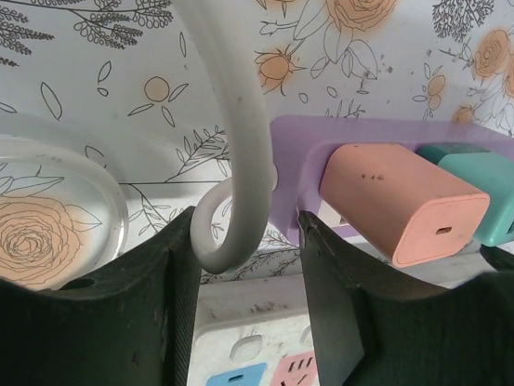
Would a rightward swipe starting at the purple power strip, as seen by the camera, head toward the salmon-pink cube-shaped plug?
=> yes
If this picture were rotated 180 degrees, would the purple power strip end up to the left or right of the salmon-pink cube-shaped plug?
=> right
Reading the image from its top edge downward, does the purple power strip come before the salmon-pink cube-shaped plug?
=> yes
